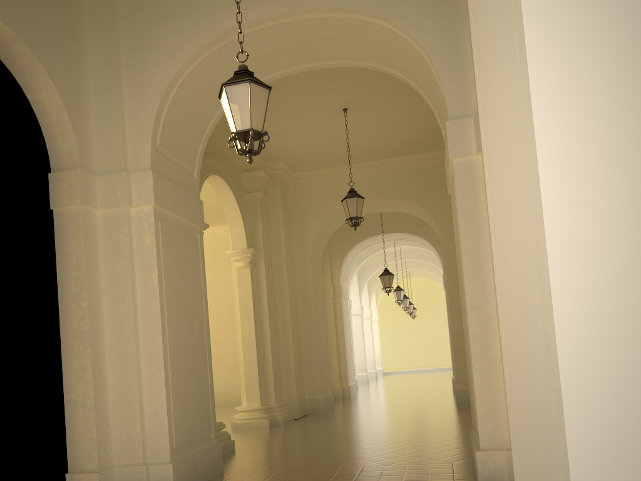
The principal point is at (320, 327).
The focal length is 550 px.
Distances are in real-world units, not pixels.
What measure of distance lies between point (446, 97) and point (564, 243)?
5131mm

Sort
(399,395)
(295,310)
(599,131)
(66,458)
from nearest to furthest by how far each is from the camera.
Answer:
(599,131) → (66,458) → (295,310) → (399,395)

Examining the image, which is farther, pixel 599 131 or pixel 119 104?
pixel 119 104

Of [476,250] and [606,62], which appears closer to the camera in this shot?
[606,62]

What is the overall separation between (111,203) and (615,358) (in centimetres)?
644

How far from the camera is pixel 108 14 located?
685 cm

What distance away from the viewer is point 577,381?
1.48m

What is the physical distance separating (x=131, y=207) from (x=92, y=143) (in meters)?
0.97

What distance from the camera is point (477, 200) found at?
592 centimetres

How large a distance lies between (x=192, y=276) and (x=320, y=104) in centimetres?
537

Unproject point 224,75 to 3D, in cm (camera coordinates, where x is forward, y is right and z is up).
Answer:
(738, -129, 340)

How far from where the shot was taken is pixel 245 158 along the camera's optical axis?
13502mm

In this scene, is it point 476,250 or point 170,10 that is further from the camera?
point 170,10

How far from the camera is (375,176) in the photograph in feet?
48.4

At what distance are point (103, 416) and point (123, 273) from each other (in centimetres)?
173

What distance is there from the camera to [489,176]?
268 centimetres

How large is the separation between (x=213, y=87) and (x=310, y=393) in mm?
9119

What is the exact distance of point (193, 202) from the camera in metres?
7.84

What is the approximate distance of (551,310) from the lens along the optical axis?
1512mm

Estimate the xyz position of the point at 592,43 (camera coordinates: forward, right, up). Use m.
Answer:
(1.49, 0.74, 0.78)

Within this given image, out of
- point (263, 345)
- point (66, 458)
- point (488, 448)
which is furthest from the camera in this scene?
point (263, 345)

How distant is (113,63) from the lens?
22.4 ft

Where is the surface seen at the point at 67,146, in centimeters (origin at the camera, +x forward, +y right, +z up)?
(653, -301, 216)
